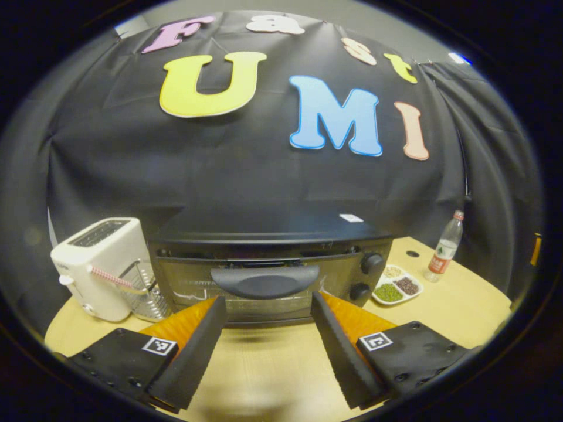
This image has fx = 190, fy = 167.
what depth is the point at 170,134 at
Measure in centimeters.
Roughly 42.5 cm from the viewpoint.
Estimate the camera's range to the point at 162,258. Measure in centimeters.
19.0 cm.
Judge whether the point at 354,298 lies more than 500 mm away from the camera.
no
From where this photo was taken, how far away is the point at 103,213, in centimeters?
About 41.5 cm.
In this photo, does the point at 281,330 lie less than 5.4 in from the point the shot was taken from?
no
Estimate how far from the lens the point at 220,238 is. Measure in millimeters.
208 mm.
